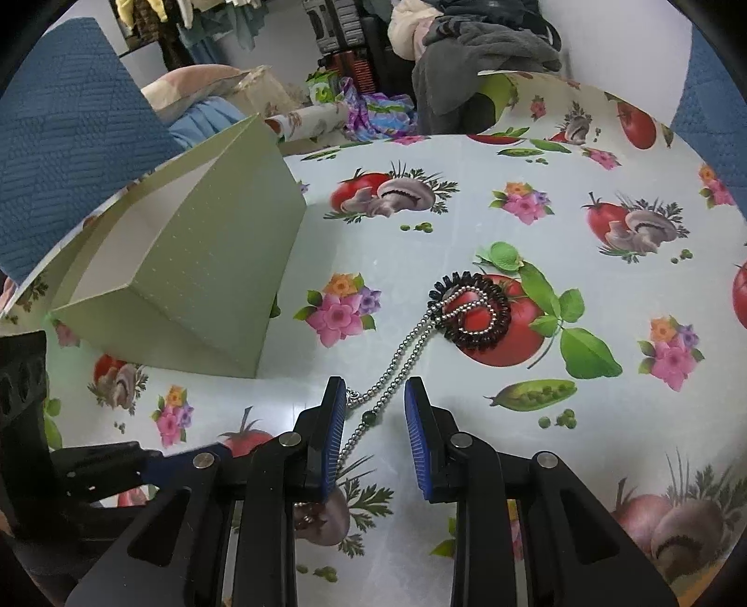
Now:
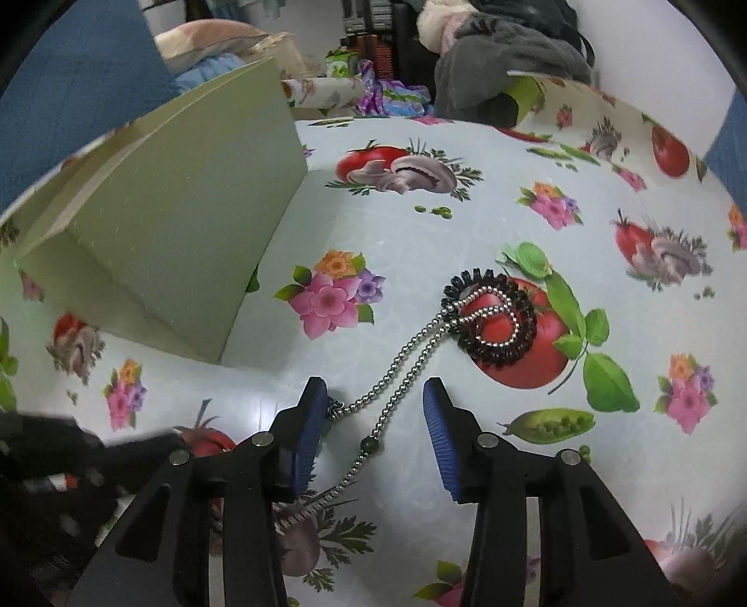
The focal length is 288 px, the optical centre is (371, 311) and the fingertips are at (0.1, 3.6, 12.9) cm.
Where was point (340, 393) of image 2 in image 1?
[355, 385]
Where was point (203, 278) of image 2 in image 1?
[235, 311]
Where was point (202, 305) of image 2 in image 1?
[237, 332]
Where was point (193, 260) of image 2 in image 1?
[226, 298]
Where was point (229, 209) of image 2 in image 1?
[247, 252]
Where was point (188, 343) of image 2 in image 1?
[231, 363]
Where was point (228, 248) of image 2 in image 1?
[251, 284]
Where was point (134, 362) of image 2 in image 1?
[179, 387]
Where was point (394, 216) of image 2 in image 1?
[384, 238]
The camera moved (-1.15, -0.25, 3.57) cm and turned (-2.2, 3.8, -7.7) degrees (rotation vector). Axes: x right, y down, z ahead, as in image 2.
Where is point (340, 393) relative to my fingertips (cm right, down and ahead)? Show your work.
Same point in image 1: (355, 385)
Lens distortion: small
Corrected for the turn = (355, 385) rotated by (2.2, -3.8, 7.7) degrees = (327, 370)
Shift in y = 370 - 393 = -23 px
Pixels from centre = 370 - 311 = 59 px
Depth = (focal length × move down - pixels from centre × move ahead) / shift = (288 × (-0.25) - 59 × 3.57) / (-23) = (-72 - 210.63) / (-23) = -282.63 / (-23) = 12.3 cm
Right of the camera = (x - centre x) × depth / focal length = (340 - 371) × 12.3 / 288 = -1.3 cm
Down from the camera = (y - centre y) × depth / focal length = (393 - 311) × 12.3 / 288 = 3.5 cm
From the fingertips = (right, down, depth) - fingertips = (-1.3, 3.5, 12.3) - (0.1, 3.6, 12.9) = (-1.4, -0.1, -0.6) cm
Between the fingers? yes
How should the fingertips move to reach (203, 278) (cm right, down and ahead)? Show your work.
Same point in image 1: (235, 311)
Lens distortion: too large to triangulate
Depth by eye ≈ 12.2 cm
Right of the camera ≈ -8.2 cm
Down from the camera ≈ -1.6 cm
From the fingertips = (right, down, depth) - fingertips = (-8.2, -1.6, 12.2) - (0.1, 3.6, 12.9) = (-8.3, -5.2, -0.7) cm
Between the fingers? no
